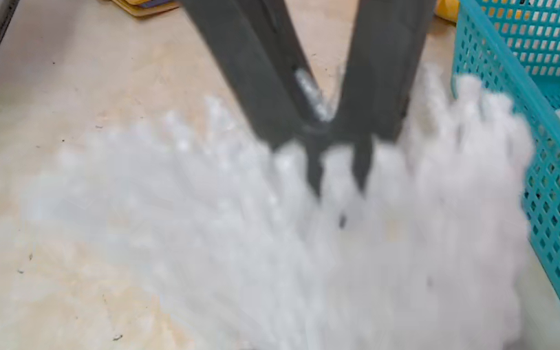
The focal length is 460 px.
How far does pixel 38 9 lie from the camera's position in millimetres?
438

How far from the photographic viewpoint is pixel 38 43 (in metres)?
0.412

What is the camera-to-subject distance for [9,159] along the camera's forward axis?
33.8cm

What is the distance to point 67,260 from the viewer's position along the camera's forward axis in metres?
0.297

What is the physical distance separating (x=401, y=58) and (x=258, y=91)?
0.025 meters

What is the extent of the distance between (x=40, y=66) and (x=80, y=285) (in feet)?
0.625

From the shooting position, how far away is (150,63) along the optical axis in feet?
1.356

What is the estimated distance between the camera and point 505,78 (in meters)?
0.314

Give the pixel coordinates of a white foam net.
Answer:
(334, 249)

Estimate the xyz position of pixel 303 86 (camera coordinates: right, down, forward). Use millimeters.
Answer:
(5, -15, 82)

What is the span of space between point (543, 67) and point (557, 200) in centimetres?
23.2

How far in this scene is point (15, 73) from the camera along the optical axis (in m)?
0.386

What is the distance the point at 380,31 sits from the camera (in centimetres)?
6.8

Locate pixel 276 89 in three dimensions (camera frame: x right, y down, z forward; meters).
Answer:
(0.000, -0.014, 0.079)
